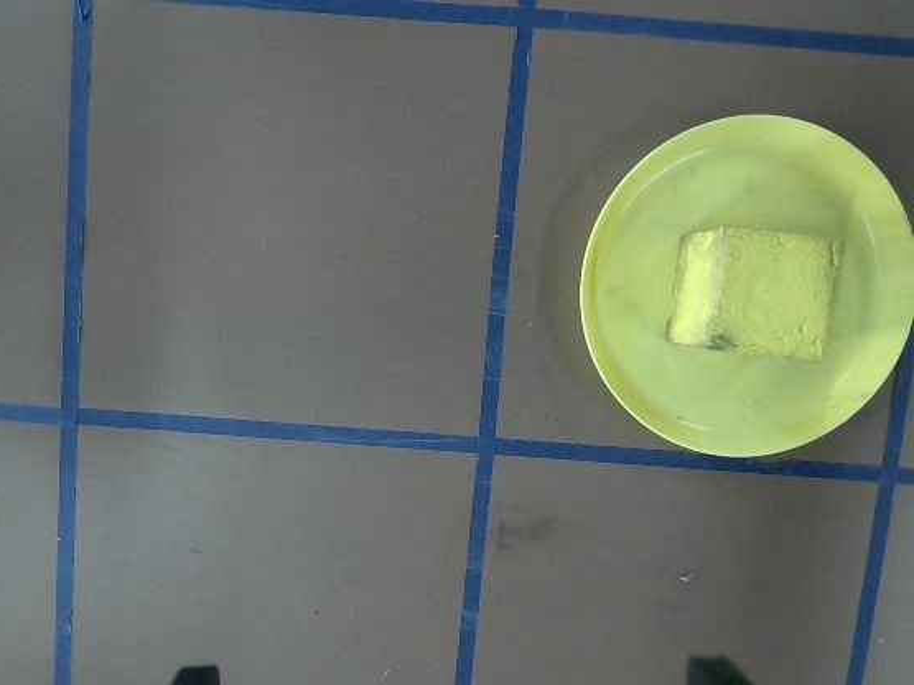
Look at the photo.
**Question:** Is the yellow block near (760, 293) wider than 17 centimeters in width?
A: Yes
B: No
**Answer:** B

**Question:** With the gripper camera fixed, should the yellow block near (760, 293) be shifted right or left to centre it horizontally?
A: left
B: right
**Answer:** A

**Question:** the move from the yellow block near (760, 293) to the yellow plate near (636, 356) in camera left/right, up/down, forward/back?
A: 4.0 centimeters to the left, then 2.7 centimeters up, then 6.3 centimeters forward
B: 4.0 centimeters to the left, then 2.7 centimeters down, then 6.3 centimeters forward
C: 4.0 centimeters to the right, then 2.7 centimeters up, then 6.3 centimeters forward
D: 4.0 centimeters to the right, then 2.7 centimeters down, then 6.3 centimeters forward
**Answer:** B

